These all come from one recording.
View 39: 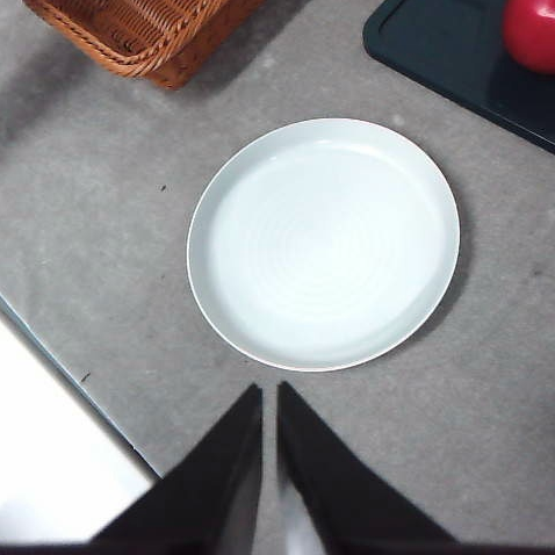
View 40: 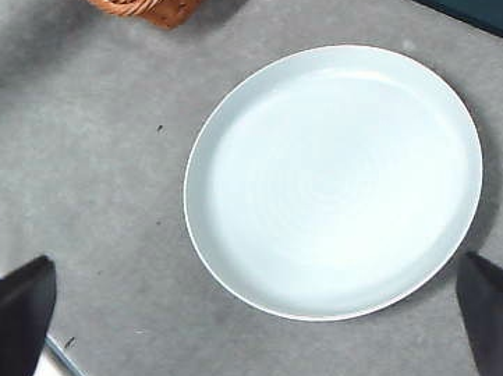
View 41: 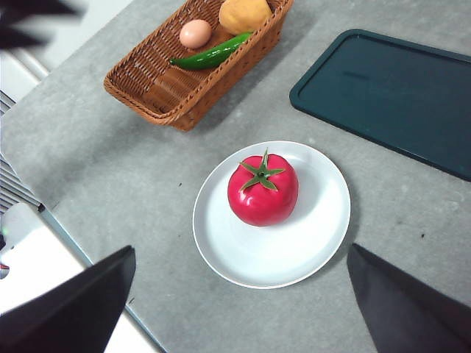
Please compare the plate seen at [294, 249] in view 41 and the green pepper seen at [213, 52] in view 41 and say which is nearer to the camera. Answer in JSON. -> {"result": "plate"}
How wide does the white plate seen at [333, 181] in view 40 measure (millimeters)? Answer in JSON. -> {"result_mm": 186}
